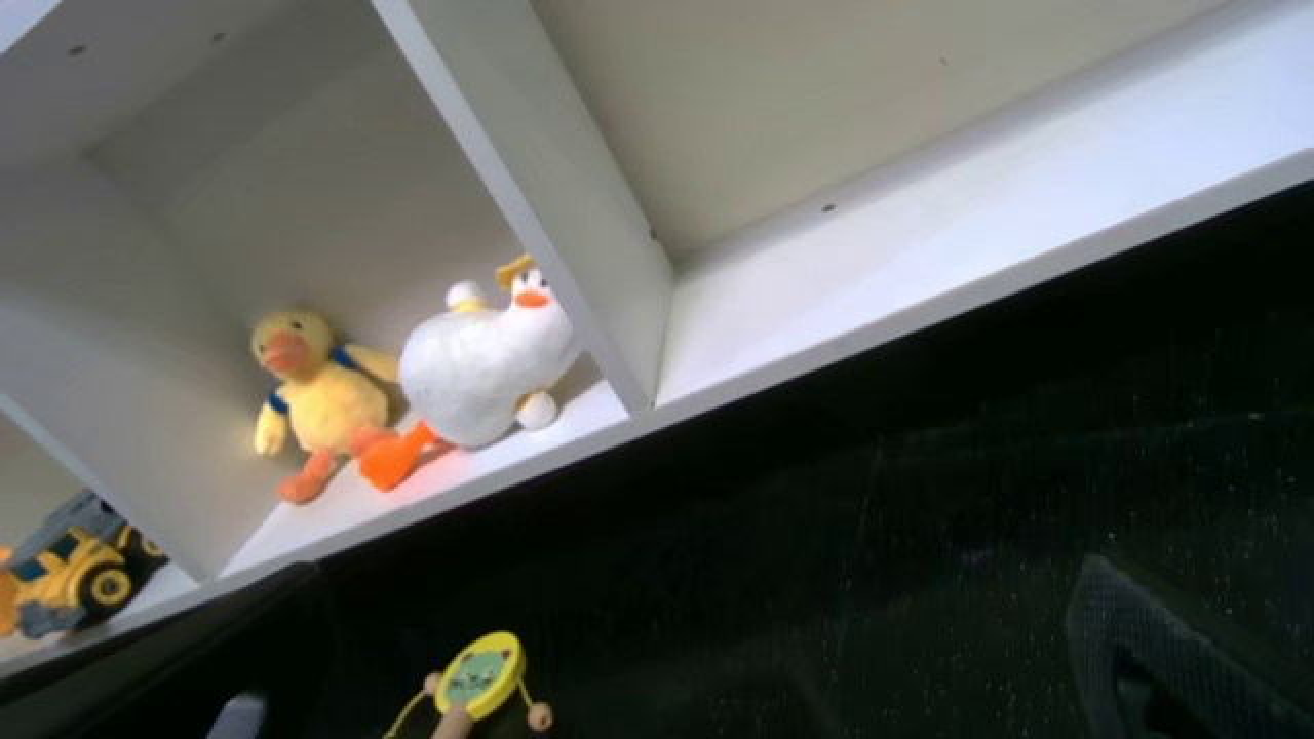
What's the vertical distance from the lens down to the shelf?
About 14.8 centimeters.
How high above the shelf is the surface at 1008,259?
About 0.0 centimeters.
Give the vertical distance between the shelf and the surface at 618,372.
About 2.4 centimeters.
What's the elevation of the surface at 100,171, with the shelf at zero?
About 24.2 centimeters.
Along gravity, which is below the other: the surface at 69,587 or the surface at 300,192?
The surface at 69,587.
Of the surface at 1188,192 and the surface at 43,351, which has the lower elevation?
The surface at 1188,192.
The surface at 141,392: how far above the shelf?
About 11.4 centimeters.
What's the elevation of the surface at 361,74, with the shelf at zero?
About 20.6 centimeters.
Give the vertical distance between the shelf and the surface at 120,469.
About 8.6 centimeters.
